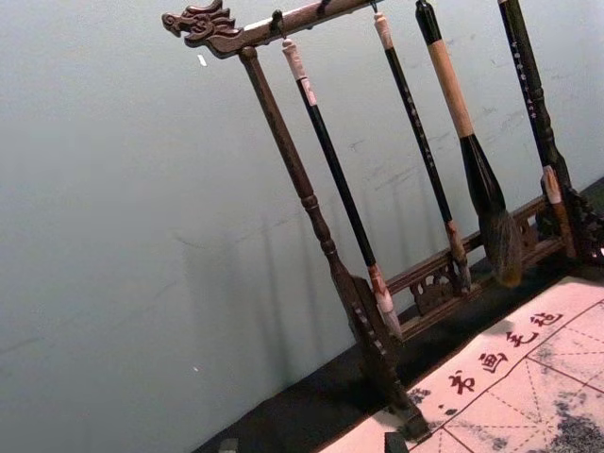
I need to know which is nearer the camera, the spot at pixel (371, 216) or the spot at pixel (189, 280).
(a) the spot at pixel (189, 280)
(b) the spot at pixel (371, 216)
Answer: (a) the spot at pixel (189, 280)
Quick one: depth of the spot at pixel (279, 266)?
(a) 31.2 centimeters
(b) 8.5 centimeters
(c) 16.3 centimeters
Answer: (a) 31.2 centimeters
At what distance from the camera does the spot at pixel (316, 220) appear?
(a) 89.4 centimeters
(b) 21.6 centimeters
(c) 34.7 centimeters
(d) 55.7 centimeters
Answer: (b) 21.6 centimeters
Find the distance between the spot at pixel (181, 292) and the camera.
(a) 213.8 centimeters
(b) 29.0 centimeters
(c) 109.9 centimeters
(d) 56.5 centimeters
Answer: (b) 29.0 centimeters
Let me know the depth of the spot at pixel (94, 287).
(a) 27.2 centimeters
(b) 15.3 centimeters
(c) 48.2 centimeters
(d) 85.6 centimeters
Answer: (a) 27.2 centimeters
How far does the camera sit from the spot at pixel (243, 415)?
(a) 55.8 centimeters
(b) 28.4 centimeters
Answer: (b) 28.4 centimeters
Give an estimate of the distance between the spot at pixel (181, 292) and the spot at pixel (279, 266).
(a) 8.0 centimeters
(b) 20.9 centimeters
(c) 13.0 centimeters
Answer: (a) 8.0 centimeters
